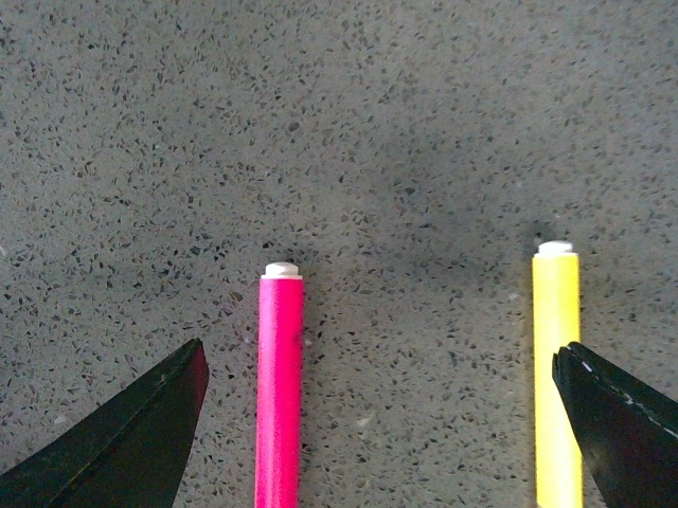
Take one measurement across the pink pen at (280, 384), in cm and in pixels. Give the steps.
Actual size ~ 1.4 cm
Opposite edges: (257, 384), (300, 385)
Apparent size = sqrt((300 - 257)**2 + (385 - 384)**2) = 43 px
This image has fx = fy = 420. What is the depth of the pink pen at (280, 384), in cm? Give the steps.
Distance = focal length * actual size / apparent size = 420 * 1.4 / 43 = 13.7 cm
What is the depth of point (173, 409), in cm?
8.4
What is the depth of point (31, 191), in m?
0.157
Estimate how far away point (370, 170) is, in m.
0.159
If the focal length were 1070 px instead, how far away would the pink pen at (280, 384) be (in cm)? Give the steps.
Distance = focal length * actual size / apparent size = 1070 * 1.4 / 43 = 34.8 cm
